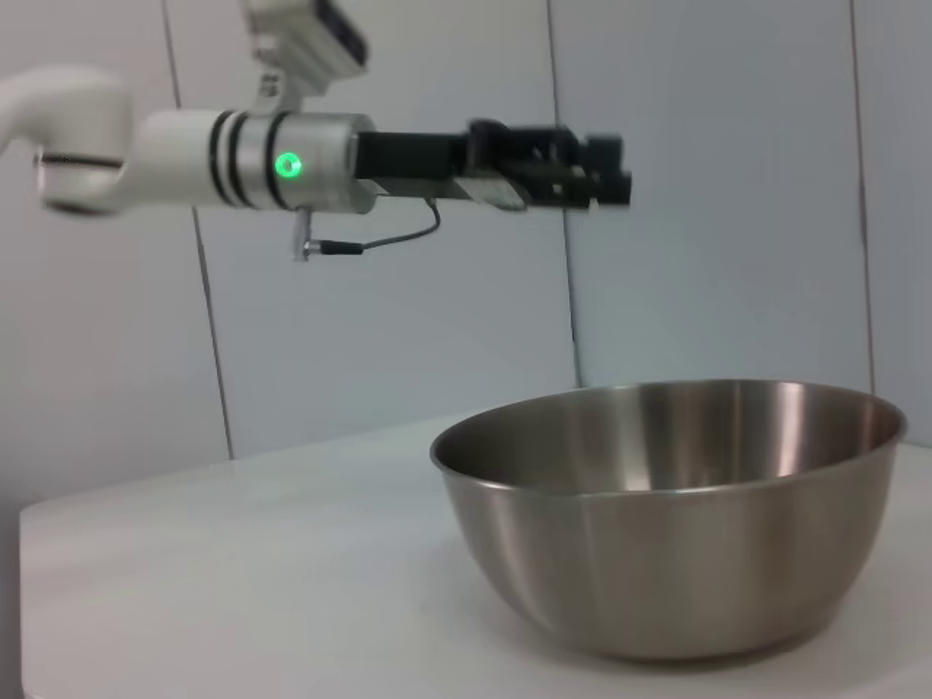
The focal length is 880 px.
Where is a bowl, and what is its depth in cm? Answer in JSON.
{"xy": [672, 524], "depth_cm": 33.6}
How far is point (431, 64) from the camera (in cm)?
93.4
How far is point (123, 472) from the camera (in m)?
0.816
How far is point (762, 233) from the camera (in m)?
0.753
